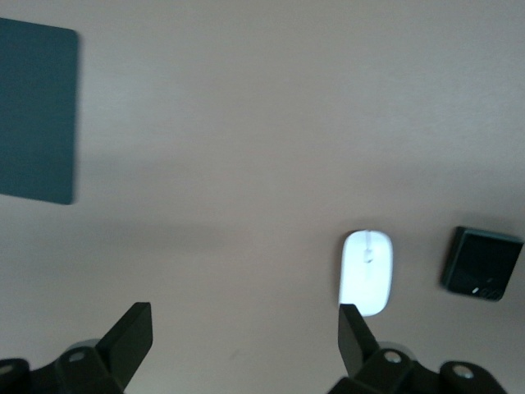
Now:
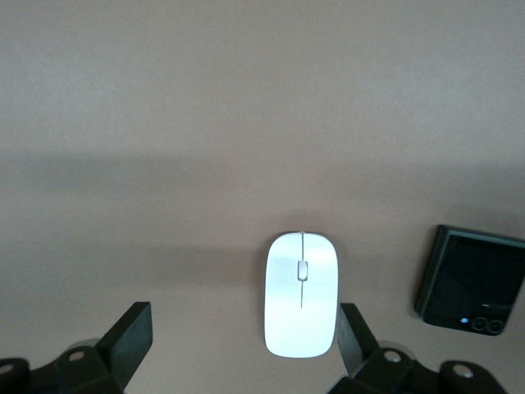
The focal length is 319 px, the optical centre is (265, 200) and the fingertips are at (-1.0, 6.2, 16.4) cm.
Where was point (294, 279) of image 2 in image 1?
[362, 261]
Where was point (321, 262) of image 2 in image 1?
[381, 249]
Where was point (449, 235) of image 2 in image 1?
[465, 234]
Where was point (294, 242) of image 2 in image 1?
[362, 237]
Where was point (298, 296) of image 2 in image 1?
[364, 272]
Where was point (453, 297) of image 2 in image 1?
[467, 275]
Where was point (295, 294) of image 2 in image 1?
[363, 271]
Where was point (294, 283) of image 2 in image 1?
[362, 264]
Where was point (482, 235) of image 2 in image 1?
[488, 233]
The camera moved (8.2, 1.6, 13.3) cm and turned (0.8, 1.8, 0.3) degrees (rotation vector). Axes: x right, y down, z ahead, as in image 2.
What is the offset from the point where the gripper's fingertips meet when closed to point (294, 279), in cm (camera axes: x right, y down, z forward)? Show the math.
Same point in image 1: (362, 261)
Lens distortion: small
With the camera's turn undone = (362, 261) rotated by (-0.8, -1.8, -0.3) degrees = (352, 265)
Disparity in x = 352 − 294 = 58 px
Pixels from centre = 352 − 265 = 87 px
Depth = (focal length × move right − pixels from centre × move ahead) ÷ disparity = (319 × 8.2 − 87 × 13.3) ÷ 58 = (2615.8 − 1157.1) ÷ 58 = 1458.7 ÷ 58 = 25.2 cm
Right of the camera = (x − centre x) × depth ÷ focal length = (294 − 265) × 25.2 ÷ 319 = 2.3 cm
Down from the camera = (y − centre y) × depth ÷ focal length = (279 − 200) × 25.2 ÷ 319 = 6.2 cm
Offset = (right, down, depth) − fingertips = (2.3, 6.2, 25.2) − (-1.0, 6.2, 16.4) = (3.3, 0.0, 8.8) cm
Would closing now pinch that exact spot? no
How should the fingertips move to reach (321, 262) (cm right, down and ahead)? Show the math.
Same point in image 1: (381, 249)
Lens distortion: small
With the camera's turn undone = (381, 249) rotated by (-0.8, -1.8, -0.3) degrees = (370, 252)
Disparity in x = 370 − 321 = 49 px
Pixels from centre = 370 − 265 = 105 px
Depth = (focal length × move right − pixels from centre × move ahead) ÷ disparity = (319 × 8.2 − 105 × 13.3) ÷ 49 = (2615.8 − 1396.5) ÷ 49 = 1219.3 ÷ 49 = 24.9 cm
Right of the camera = (x − centre x) × depth ÷ focal length = (321 − 265) × 24.9 ÷ 319 = 4.4 cm
Down from the camera = (y − centre y) × depth ÷ focal length = (262 − 200) × 24.9 ÷ 319 = 4.8 cm
Offset = (right, down, depth) − fingertips = (4.4, 4.8, 24.9) − (-1.0, 6.2, 16.4) = (5.4, -1.4, 8.5) cm
Would closing now pinch that exact spot? no
